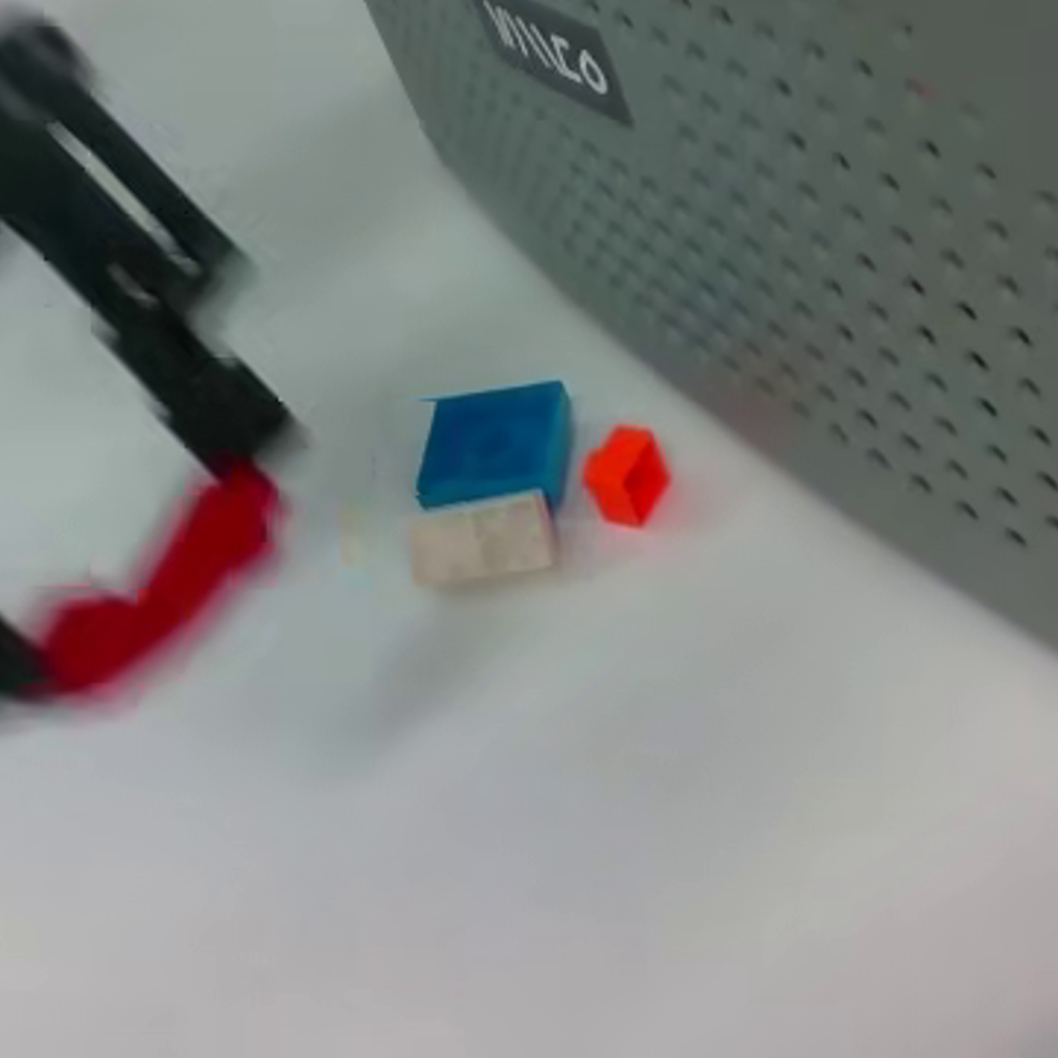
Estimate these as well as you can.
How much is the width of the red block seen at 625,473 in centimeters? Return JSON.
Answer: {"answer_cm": 1.8}
